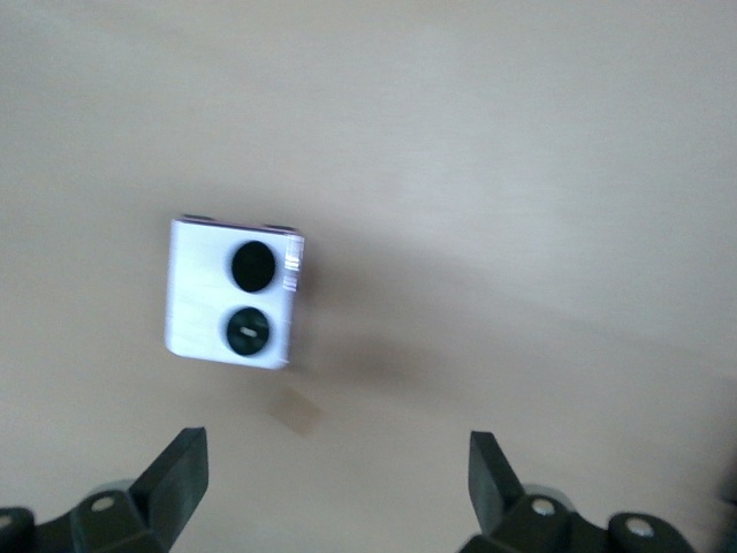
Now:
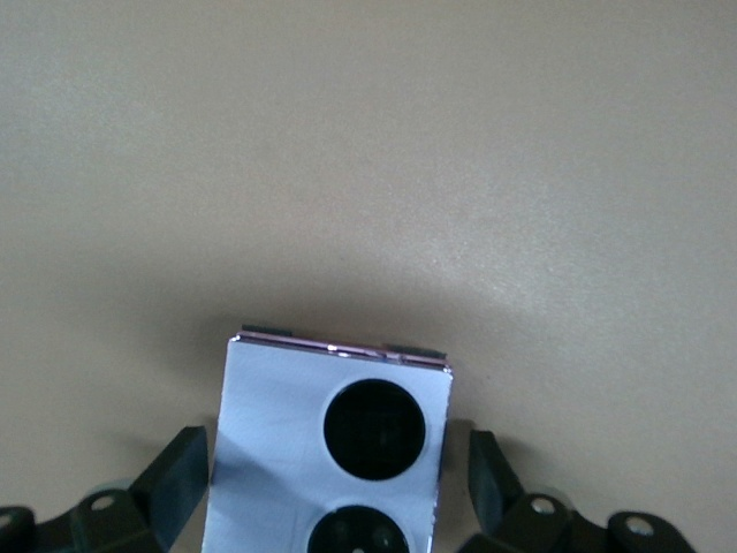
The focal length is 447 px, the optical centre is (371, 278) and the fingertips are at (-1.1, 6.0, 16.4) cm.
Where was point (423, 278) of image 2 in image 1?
[286, 186]
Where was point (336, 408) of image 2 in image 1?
[230, 257]
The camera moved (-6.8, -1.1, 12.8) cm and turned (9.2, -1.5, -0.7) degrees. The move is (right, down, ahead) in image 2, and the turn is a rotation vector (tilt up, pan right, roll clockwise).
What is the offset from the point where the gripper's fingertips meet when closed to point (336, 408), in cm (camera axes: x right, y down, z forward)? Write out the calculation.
Same point in image 1: (230, 257)
Lens distortion: small
Corrected for the turn = (230, 257) rotated by (-9.2, 1.5, 0.7) degrees = (242, 327)
Parallax in x = 242 - 336 = -94 px
Pixels from centre = 242 - 371 = -129 px
Depth = (focal length * move right - pixels from centre * move ahead) / parallax = (447 * (-6.8) - (-129) * 12.8) / (-94) = (-3039.6 - (-1651.2)) / (-94) = -1388.4 / (-94) = 14.8 cm
Right of the camera = (x - centre x) * depth / focal length = (336 - 371) * 14.8 / 447 = -1.2 cm
Down from the camera = (y - centre y) * depth / focal length = (408 - 278) * 14.8 / 447 = 4.3 cm
From the fingertips = (right, down, depth) - fingertips = (-1.2, 4.3, 14.8) - (-1.1, 6.0, 16.4) = (-0.1, -1.7, -1.6) cm
Between the fingers? no
